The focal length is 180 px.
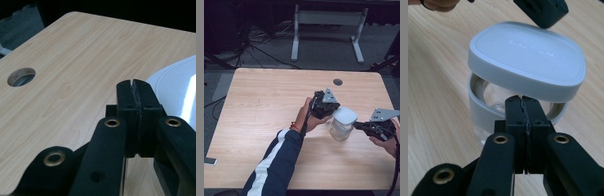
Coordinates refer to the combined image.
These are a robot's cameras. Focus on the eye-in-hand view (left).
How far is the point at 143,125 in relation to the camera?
8.0 cm

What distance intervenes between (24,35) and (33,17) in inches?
16.34

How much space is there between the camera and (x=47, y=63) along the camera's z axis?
1.155ft

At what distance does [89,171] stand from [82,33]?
0.40m

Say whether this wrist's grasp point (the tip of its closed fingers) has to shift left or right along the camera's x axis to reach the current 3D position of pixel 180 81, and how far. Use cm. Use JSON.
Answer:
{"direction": "right", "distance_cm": 2.8}

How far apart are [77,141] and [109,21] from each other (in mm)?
315

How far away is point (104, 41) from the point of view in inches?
14.70

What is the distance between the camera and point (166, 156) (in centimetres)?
7.0

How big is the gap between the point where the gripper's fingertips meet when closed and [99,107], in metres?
0.15

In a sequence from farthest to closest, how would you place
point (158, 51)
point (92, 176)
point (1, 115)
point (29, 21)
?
point (29, 21) > point (158, 51) > point (1, 115) > point (92, 176)

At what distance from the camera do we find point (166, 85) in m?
0.11

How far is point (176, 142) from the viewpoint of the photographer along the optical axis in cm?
5.9

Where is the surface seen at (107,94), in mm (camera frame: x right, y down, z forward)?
(15, -6, 275)

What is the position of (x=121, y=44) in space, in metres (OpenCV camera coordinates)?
(0.048, -0.109, 0.357)

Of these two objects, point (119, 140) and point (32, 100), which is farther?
point (32, 100)

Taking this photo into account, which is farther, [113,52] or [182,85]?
[113,52]

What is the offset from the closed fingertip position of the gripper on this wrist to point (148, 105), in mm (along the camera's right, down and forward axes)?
(0, 2, -31)

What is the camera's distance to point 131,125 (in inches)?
3.24

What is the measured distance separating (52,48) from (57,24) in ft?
0.34

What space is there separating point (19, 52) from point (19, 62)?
0.04 meters

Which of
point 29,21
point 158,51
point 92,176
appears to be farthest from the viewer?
point 29,21

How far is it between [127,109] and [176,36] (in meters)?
0.33

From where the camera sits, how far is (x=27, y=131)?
10.01 inches

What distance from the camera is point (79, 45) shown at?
0.38 metres

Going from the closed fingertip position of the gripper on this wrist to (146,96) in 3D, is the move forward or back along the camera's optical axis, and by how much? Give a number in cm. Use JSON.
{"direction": "back", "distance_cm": 2.3}

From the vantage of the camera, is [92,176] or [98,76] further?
[98,76]

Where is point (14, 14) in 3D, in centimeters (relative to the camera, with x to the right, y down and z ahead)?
(-105.3, -106.7, 238.9)
